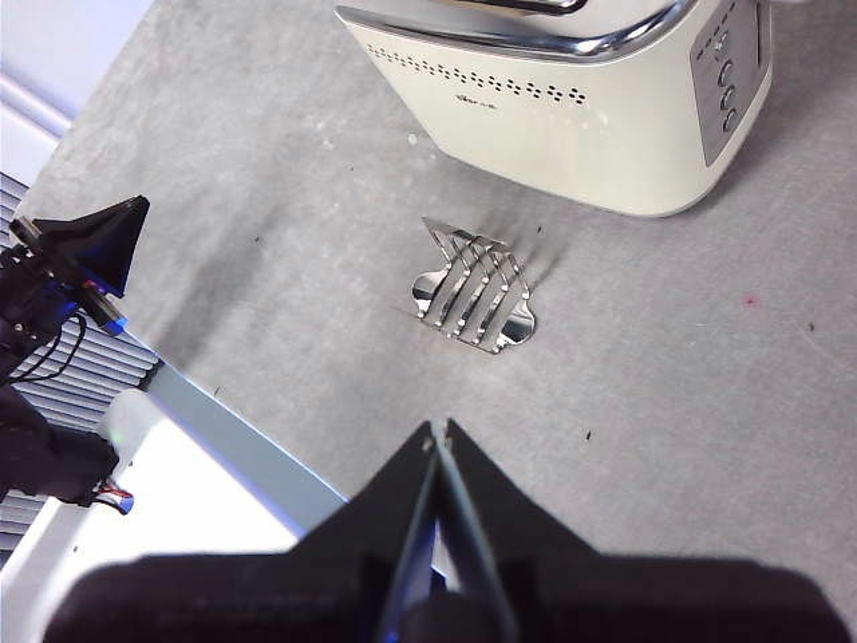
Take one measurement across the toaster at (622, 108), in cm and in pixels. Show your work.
True size ≈ 24.1 cm
Endpoints: (407, 108), (761, 108)
Size in pixels = 761 − 407 = 354 px
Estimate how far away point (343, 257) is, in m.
0.551
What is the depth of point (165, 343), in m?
0.617
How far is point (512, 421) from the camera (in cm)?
42.7
